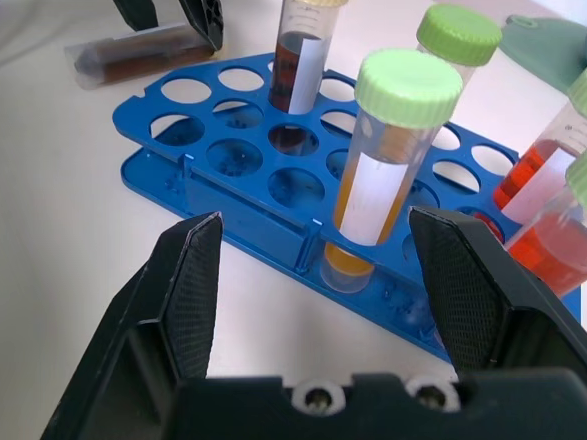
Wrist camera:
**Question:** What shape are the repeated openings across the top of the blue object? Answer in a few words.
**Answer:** rows of round holes

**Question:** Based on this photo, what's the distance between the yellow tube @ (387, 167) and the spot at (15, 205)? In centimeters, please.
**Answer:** 18.7 cm

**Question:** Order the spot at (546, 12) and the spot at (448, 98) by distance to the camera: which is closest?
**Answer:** the spot at (448, 98)

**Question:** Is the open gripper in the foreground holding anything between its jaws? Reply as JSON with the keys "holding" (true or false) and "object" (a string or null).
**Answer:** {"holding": false, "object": null}

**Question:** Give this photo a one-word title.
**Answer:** Tubes

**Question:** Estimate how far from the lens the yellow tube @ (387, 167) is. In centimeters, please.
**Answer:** 14.0 cm

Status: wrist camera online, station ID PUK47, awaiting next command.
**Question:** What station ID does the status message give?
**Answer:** The station ID is PUK47.

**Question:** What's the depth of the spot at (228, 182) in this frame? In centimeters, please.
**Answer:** 17.9 cm

